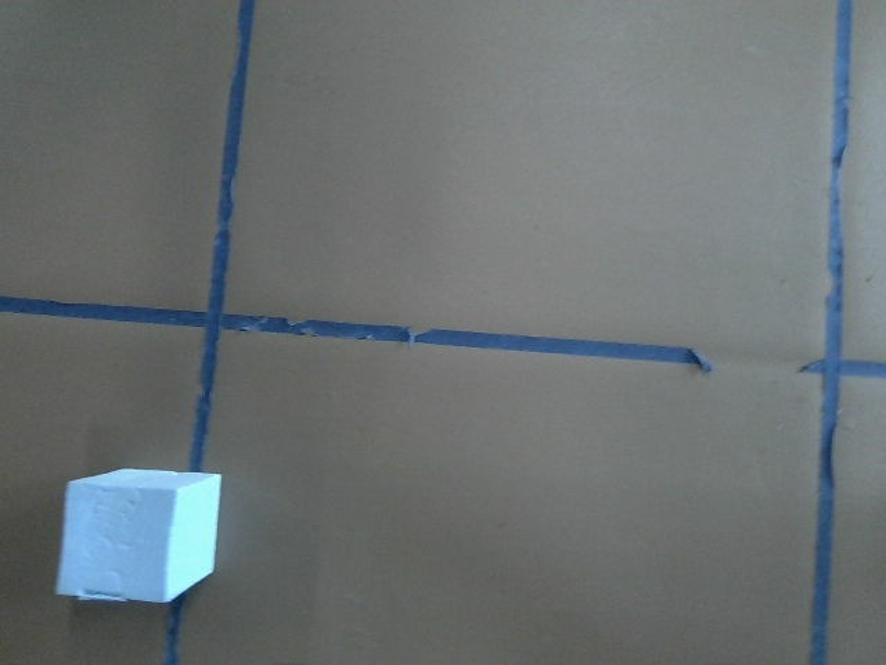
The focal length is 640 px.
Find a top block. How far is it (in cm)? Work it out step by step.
Location: (140, 525)
Edge pixels: (64, 530), (215, 540)
Span in pixels = √((215 - 64)² + (540 - 530)²) = 151 px
Actual span ≈ 8.4 cm
Distance from the camera = focal length · actual span / span in pixels = 640 · 8.4 / 151 = 35.6 cm
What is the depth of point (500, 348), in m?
0.417
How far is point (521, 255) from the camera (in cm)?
42.2
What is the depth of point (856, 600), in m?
0.414
